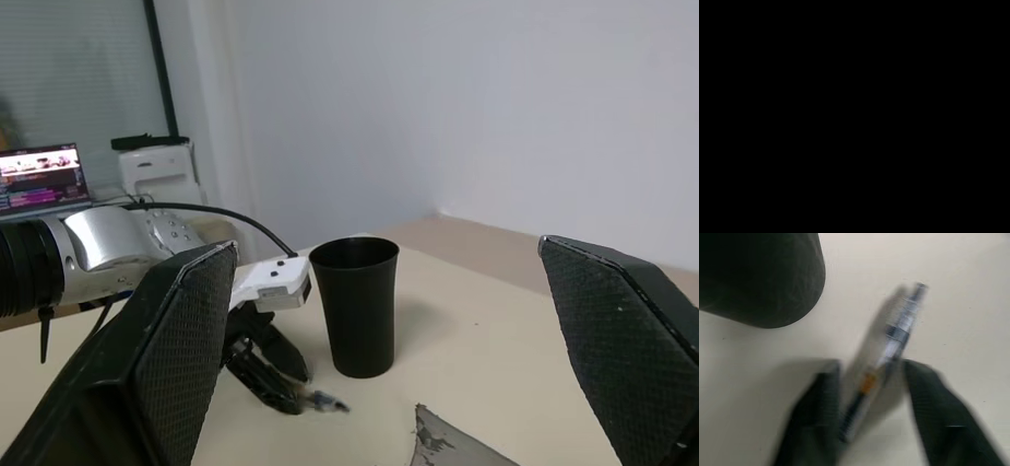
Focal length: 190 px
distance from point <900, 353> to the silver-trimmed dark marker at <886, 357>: 0.3 inches
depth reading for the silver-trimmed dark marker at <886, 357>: 4.0 inches
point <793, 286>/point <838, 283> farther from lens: point <838, 283>
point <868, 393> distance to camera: 4.1 inches
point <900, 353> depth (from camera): 4.1 inches
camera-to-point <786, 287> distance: 2.9 inches
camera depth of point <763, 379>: 4.1 inches
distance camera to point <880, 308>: 4.3 inches
